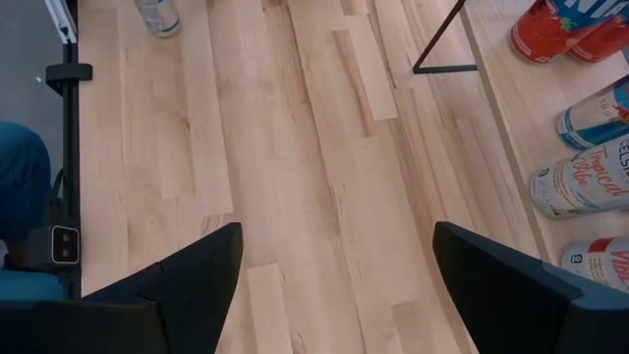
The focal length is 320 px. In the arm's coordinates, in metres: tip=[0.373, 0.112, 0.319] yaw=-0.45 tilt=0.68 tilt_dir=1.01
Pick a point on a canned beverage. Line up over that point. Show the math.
Canned beverage: pixel (580, 187)
Spot straight below the gripper: (297, 270)
Offset right in the image ≈ 0.234 m
Offset up in the image ≈ 0.062 m
Image right, in the arm's axes = (cos(yaw), sin(yaw)) = (cos(-0.45), sin(-0.45)) = (0.900, -0.435)
Image up, in the arm's axes = (-sin(yaw), cos(yaw)) = (0.435, 0.900)
Move = offset right · image right + offset up · image up = 0.234 · (0.900, -0.435) + 0.062 · (0.435, 0.900) = (0.238, -0.046) m
Target = tip + move = (0.373, 0.112) + (0.238, -0.046) = (0.611, 0.066) m
Distance to move = √(0.238² + (-0.046)²) = 0.242 m
Lined up to begin with (within 0.02 m)? 0.242 ≥ 0.02, so no
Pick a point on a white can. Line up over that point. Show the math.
White can: pixel (595, 260)
Spot straight below the gripper: (297, 270)
Offset right in the image ≈ 0.250 m
Offset up in the image ≈ 0.002 m
Image right, in the arm's axes = (cos(yaw), sin(yaw)) = (cos(-0.45), sin(-0.45)) = (0.900, -0.435)
Image up, in the arm's axes = (-sin(yaw), cos(yaw)) = (0.435, 0.900)
Move = offset right · image right + offset up · image up = 0.250 · (0.900, -0.435) + 0.002 · (0.435, 0.900) = (0.226, -0.107) m
Target = tip + move = (0.373, 0.112) + (0.226, -0.107) = (0.599, 0.005) m
Distance to move = √(0.226² + (-0.107)²) = 0.250 m
Lined up to begin with (within 0.02 m)? 0.250 ≥ 0.02, so no
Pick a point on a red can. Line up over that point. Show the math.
Red can: pixel (605, 40)
Spot straight below the gripper: (297, 270)
Offset right in the image ≈ 0.333 m
Offset up in the image ≈ 0.241 m
Image right, in the arm's axes = (cos(yaw), sin(yaw)) = (cos(-0.45), sin(-0.45)) = (0.900, -0.435)
Image up, in the arm's axes = (-sin(yaw), cos(yaw)) = (0.435, 0.900)
Move = offset right · image right + offset up · image up = 0.333 · (0.900, -0.435) + 0.241 · (0.435, 0.900) = (0.405, 0.072) m
Target = tip + move = (0.373, 0.112) + (0.405, 0.072) = (0.778, 0.184) m
Distance to move = √(0.405² + 0.072²) = 0.411 m
Lined up to begin with (within 0.02 m)? 0.411 ≥ 0.02, so no
